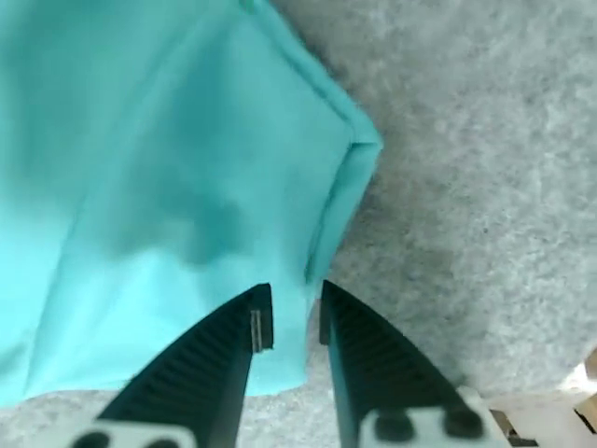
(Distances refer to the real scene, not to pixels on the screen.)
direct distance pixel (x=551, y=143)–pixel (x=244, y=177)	9.8 centimeters.
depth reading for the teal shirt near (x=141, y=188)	11.6 centimeters.
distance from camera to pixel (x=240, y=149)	11.8 centimeters.
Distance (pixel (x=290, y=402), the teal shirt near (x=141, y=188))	11.8 centimeters.
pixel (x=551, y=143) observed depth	13.5 centimeters.
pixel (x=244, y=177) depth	12.1 centimeters.
